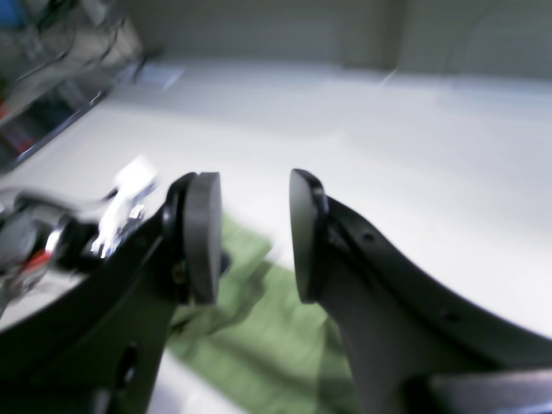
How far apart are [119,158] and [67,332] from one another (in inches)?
22.81

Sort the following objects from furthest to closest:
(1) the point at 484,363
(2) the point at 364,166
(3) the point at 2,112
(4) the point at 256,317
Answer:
(3) the point at 2,112 > (2) the point at 364,166 > (4) the point at 256,317 > (1) the point at 484,363

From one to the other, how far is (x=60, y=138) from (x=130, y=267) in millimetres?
699

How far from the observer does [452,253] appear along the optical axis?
1.323 ft

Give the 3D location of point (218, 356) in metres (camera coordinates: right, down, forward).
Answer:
(-0.061, 0.158, 0.330)

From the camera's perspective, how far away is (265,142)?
1.836ft

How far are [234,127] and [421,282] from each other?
0.56 m

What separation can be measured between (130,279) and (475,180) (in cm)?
51.8

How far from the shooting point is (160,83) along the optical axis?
2.375 ft

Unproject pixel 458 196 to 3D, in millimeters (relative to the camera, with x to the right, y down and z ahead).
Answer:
(253, -14, 459)

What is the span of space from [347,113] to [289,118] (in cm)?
10.6

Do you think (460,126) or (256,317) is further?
(460,126)

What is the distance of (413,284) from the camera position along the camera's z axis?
65mm

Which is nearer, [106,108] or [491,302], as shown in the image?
[491,302]

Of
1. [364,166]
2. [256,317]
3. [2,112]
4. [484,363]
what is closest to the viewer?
[484,363]

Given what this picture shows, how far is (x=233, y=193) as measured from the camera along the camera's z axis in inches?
19.24

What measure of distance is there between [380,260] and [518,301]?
38.5 cm

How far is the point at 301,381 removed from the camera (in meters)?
0.31

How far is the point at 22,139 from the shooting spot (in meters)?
0.62

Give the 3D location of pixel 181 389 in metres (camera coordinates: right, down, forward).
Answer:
(-0.095, 0.185, 0.311)

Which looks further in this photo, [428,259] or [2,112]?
[2,112]

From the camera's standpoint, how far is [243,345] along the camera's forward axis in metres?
0.33

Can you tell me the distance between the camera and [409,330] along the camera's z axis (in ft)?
0.19
